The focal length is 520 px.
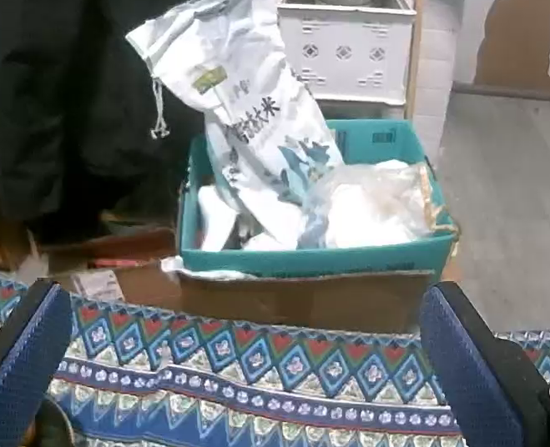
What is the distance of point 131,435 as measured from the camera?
417mm

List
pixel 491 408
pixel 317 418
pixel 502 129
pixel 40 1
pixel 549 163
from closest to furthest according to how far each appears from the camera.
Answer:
pixel 491 408 < pixel 317 418 < pixel 40 1 < pixel 549 163 < pixel 502 129

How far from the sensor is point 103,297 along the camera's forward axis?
810 mm

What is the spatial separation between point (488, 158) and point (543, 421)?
1440 millimetres

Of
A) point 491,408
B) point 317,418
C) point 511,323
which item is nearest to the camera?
point 491,408

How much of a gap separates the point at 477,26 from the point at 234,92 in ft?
4.04

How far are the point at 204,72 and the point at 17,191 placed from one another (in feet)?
1.07

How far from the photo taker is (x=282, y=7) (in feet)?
2.38

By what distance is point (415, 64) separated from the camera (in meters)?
0.79

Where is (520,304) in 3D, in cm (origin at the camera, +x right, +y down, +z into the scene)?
(51.4, 18.3, 99.0)

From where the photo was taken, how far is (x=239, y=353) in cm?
47.7

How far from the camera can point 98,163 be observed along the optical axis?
76.2 cm

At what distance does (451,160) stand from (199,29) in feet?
3.21

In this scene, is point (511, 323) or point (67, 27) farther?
point (511, 323)

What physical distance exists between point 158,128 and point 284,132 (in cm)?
18.2

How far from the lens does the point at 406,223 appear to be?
0.66m

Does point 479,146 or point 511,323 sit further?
point 479,146

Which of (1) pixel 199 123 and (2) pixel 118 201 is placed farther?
(2) pixel 118 201

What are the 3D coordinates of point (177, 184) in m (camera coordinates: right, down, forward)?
(-0.149, -0.058, 0.774)

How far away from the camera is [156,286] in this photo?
0.84 metres

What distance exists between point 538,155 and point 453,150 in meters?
0.28

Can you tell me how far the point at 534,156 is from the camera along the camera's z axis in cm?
138.7

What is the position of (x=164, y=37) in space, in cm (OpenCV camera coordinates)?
(-12.8, -21.6, 56.2)
